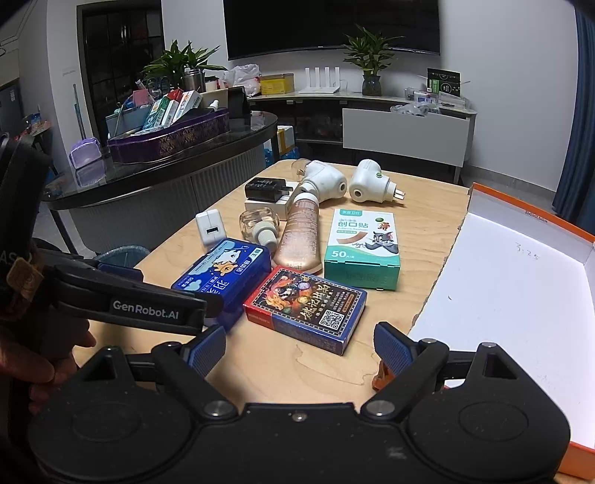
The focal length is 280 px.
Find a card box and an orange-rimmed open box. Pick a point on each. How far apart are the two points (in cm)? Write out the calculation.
Card box: at (305, 309), depth ≈ 19.4 cm
Orange-rimmed open box: at (521, 298), depth ≈ 20.4 cm
Gap across the image ≈ 21.0 cm
Depth gap = 20.4 − 19.4 = 1.0 cm
Distance = √(gap across the image² + depth gap²) = √(21.0² + 1.0²) = 21.0 cm
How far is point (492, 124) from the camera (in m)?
1.206
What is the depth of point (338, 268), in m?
0.222
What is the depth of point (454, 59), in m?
1.073
